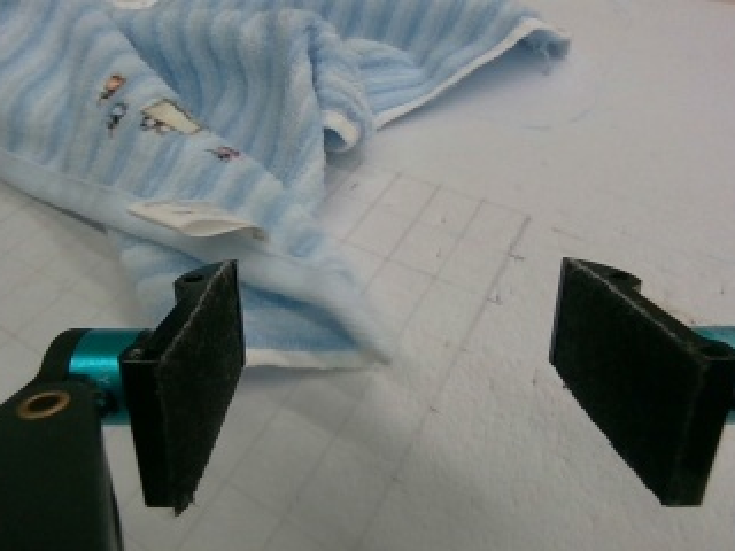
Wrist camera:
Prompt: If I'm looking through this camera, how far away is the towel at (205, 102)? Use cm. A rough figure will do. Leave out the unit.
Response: 23

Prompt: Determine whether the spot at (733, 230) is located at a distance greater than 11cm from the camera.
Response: Yes

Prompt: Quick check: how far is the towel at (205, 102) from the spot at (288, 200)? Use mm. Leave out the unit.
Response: 91

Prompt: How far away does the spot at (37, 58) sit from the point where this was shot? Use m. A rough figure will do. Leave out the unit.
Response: 0.22

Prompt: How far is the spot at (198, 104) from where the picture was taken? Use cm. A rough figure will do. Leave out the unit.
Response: 23

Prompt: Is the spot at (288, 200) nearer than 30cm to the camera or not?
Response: Yes

